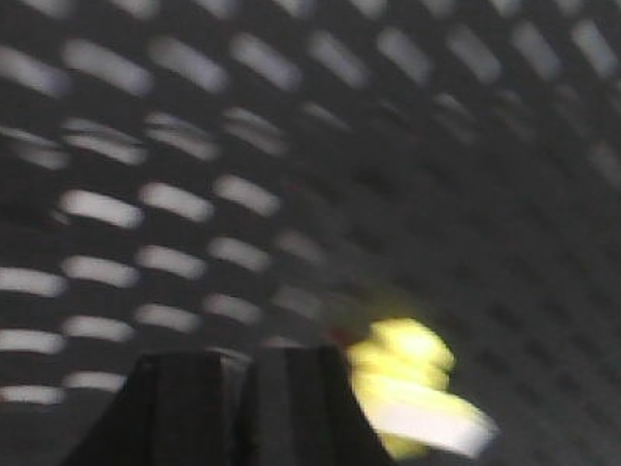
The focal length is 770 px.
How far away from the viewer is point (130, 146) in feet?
0.53

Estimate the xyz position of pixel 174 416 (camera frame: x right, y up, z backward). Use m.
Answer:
(-0.016, -0.022, -0.091)

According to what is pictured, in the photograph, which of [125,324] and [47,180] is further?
[125,324]

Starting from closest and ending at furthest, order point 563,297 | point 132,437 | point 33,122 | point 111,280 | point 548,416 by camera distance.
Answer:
point 132,437, point 33,122, point 111,280, point 563,297, point 548,416

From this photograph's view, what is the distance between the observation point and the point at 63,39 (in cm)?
14.5

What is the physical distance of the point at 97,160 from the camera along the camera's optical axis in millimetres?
159

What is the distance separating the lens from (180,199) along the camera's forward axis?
0.559ft

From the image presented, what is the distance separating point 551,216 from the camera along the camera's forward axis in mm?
216

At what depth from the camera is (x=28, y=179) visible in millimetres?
155

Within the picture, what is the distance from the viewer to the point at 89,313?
0.575ft

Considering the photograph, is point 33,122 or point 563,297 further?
point 563,297

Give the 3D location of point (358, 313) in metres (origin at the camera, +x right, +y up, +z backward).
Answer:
(0.013, -0.021, -0.206)

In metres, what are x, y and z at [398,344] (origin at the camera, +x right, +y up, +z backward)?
(0.023, -0.030, -0.213)

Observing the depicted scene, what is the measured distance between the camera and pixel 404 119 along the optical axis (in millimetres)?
183

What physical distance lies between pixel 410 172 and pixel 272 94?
0.04m

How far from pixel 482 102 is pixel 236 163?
6.2 cm

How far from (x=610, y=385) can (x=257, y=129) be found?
0.518 ft

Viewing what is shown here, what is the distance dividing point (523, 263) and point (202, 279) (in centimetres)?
9.2

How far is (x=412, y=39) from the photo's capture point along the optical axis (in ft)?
0.57

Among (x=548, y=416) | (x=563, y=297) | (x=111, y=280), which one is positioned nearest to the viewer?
(x=111, y=280)

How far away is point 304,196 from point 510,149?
0.06 m

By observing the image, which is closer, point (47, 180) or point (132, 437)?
point (132, 437)

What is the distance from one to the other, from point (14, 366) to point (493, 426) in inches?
5.80
